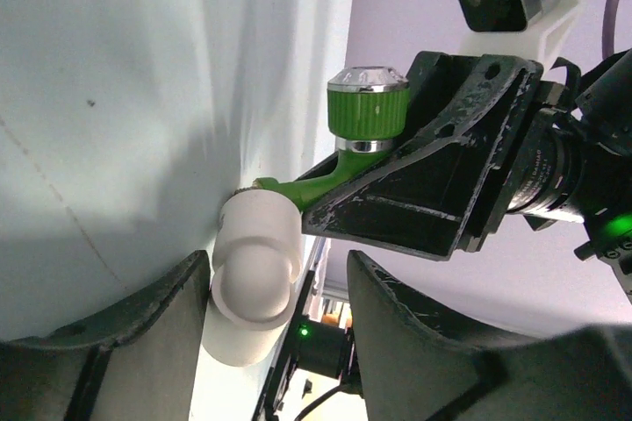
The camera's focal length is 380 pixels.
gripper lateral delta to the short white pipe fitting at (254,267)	0.9 cm to the left
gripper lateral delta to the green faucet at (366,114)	3.9 cm to the right
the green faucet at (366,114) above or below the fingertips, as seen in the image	above
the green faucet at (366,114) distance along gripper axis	5.9 cm
